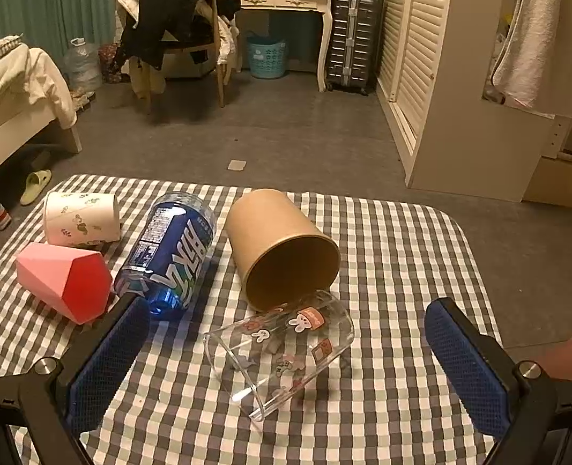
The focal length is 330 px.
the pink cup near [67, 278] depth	22.6cm
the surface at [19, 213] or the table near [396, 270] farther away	the surface at [19, 213]
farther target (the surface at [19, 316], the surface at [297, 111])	the surface at [297, 111]
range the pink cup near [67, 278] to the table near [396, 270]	31.3cm
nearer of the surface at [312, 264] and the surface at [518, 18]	the surface at [312, 264]
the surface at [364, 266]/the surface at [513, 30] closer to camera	the surface at [364, 266]
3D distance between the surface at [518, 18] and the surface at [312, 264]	117.4cm
